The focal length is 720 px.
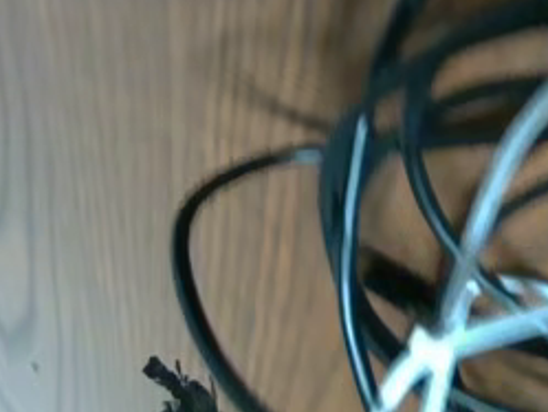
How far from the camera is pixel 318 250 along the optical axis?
0.223 metres

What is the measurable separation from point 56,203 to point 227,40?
0.452ft

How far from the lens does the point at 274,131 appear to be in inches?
8.21

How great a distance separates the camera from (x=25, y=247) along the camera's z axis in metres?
0.348

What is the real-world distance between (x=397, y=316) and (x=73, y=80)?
0.445ft

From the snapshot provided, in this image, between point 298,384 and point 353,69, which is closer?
point 353,69

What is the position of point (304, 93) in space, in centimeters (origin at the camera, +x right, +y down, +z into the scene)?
(0.9, -3.0, 19.3)

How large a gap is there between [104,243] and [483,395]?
0.163 m

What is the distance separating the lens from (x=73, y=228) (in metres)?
0.309

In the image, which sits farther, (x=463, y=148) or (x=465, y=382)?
(x=465, y=382)

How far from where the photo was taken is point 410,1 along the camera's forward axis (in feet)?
0.515

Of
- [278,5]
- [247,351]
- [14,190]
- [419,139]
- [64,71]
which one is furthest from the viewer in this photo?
[14,190]

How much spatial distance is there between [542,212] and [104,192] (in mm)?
172

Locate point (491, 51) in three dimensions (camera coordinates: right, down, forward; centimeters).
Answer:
(4.8, -3.4, 15.1)

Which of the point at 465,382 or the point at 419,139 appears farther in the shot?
the point at 465,382

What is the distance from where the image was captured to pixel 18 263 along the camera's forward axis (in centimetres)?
36.0

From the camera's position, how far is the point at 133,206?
274 millimetres

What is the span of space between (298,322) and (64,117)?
0.111 metres

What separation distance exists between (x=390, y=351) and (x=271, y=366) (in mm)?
79

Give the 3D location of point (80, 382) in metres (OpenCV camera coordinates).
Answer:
(-0.098, 0.091, 0.395)

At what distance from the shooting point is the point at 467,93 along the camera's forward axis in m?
0.155

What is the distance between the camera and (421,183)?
166 millimetres

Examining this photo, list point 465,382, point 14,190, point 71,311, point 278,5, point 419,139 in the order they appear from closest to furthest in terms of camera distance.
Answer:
point 419,139 < point 278,5 < point 465,382 < point 14,190 < point 71,311
